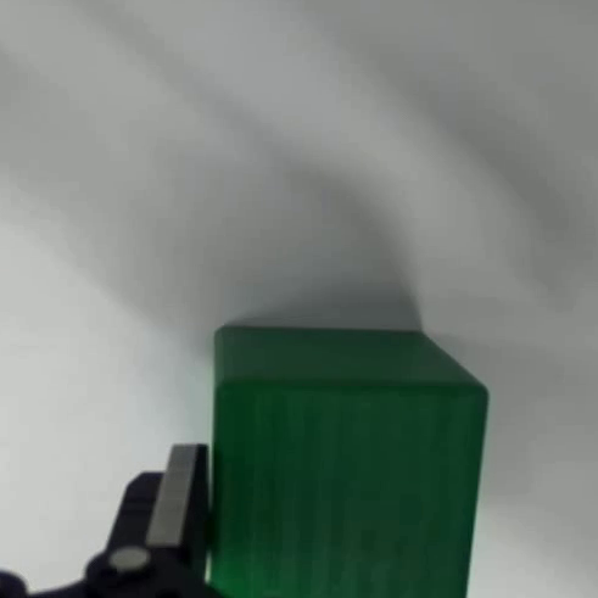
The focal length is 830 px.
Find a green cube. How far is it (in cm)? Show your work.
Location: (350, 501)
Endpoints: (213, 475), (478, 483)
Apparent span = sqrt((478 - 213)^2 + (483 - 475)^2) = 265 px
Actual span ≈ 4.9 cm
Distance from the camera = focal length * actual span / apparent span = 830 * 4.9 / 265 = 15.3 cm
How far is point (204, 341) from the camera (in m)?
0.196
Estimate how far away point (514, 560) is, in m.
0.217
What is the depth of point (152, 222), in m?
0.188
